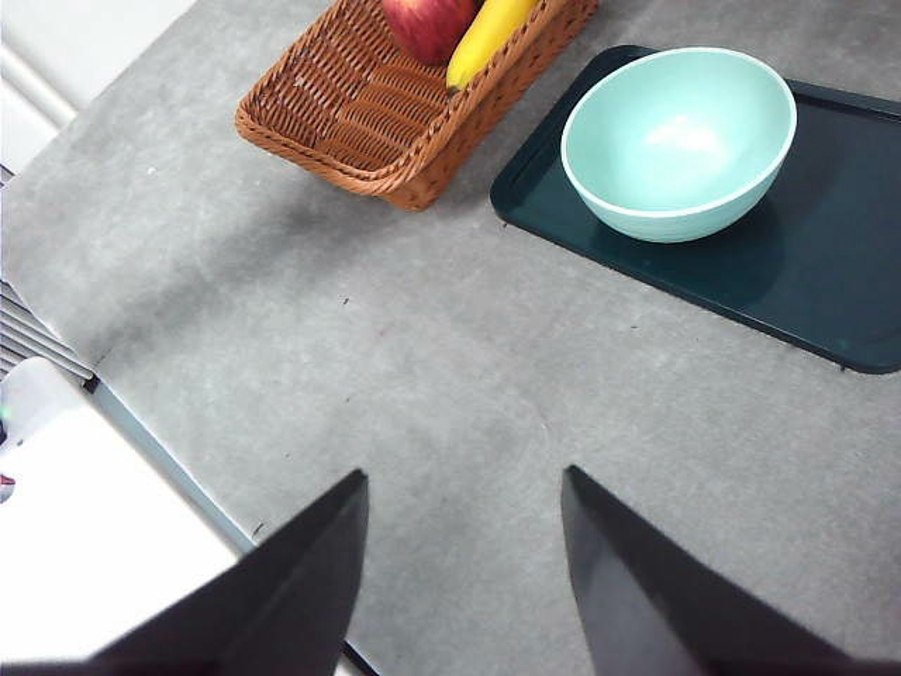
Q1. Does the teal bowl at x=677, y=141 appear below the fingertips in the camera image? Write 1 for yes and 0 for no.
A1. 0

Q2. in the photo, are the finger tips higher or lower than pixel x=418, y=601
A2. higher

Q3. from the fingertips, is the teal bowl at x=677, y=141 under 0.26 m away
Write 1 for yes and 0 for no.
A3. 0

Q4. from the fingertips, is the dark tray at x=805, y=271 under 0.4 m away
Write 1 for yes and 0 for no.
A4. 1

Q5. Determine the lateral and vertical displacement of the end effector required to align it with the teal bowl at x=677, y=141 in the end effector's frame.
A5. 0.134 m to the right, 0.042 m up

